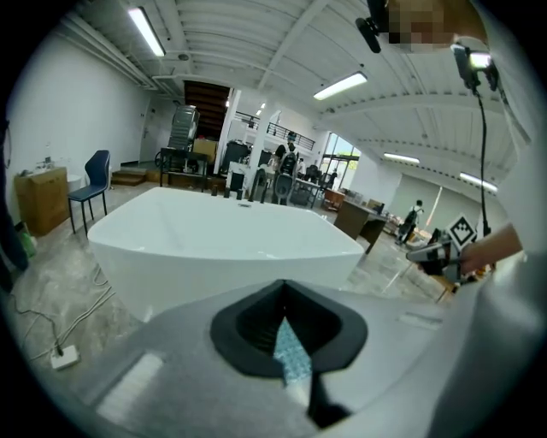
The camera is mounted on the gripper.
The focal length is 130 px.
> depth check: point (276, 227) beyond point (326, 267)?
yep
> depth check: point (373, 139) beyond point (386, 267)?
yep
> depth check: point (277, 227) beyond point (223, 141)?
nope
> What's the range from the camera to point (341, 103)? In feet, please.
About 7.6 feet from the camera.
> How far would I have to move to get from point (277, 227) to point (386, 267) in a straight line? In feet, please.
approx 7.7 feet
